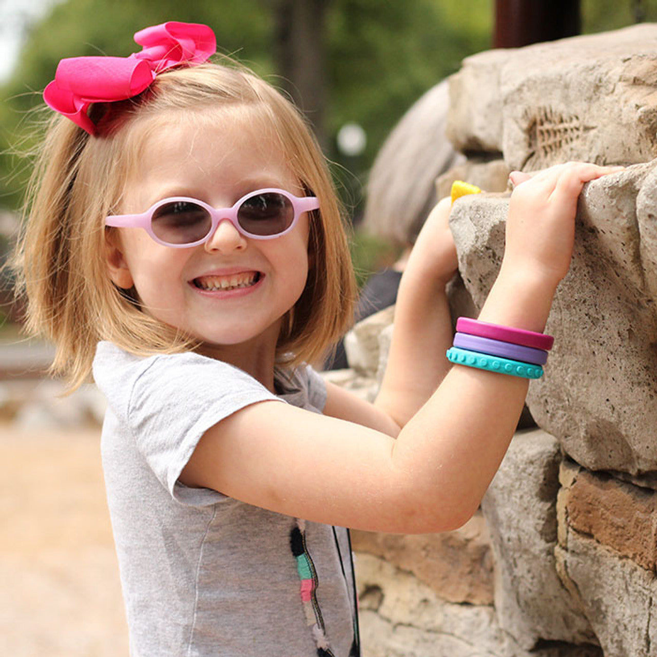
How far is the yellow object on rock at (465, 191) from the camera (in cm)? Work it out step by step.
Edge pixels: (450, 200), (480, 189)
True span ≈ 2.2 cm
Span in pixels = √((480 - 450)² + (200 - 189)²) = 32 px
Focal length ≈ 1600 px
Depth = focal length × true span / span in pixels = 1600 × 2.2 / 32 = 110.0 cm
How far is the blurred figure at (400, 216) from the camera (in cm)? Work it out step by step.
Edge pixels: (447, 105), (356, 307)
True span ≈ 25.4 cm
Span in pixels = √((447 - 356)² + (307 - 105)²) = 222 px
Depth = focal length × true span / span in pixels = 1600 × 25.4 / 222 = 183.1 cm
